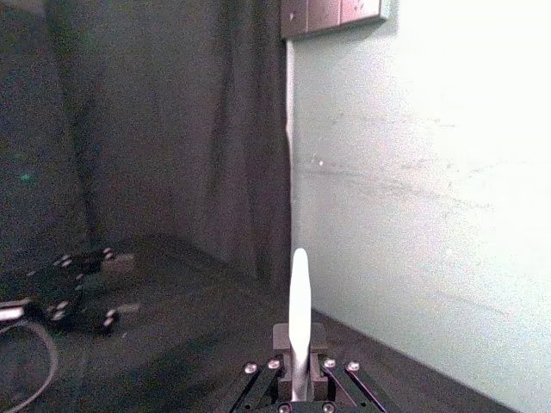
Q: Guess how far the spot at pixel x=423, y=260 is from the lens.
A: Looks like 0.70 meters.
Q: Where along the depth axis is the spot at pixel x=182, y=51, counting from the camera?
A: Close to 0.77 meters.
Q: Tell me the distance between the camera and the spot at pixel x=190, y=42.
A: The depth is 0.78 meters.
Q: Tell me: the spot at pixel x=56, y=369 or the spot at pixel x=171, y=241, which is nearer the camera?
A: The nearer one is the spot at pixel x=56, y=369.
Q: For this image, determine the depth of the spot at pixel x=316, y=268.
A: Around 0.92 meters.
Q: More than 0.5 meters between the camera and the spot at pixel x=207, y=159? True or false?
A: true
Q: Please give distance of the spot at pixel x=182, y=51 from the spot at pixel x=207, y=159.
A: Estimated: 0.26 meters.
